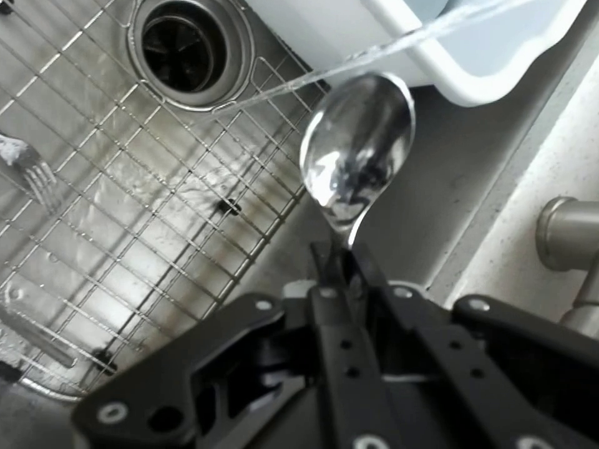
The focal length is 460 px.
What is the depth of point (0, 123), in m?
0.370
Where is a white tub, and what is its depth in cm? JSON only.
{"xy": [324, 31], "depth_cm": 37.4}
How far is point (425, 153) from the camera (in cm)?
40.9
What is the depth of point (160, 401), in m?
0.087
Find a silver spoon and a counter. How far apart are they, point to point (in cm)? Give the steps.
Silver spoon: pixel (357, 138), depth ≈ 16.3 cm
Counter: pixel (506, 267), depth ≈ 30.4 cm
Difference in the image plane ≈ 14.4 cm
Depth difference = 30.4 - 16.3 = 14.1 cm
Straight-line distance = √(difference in the image plane² + depth difference²) = √(14.4² + 14.1²) = 20.2 cm
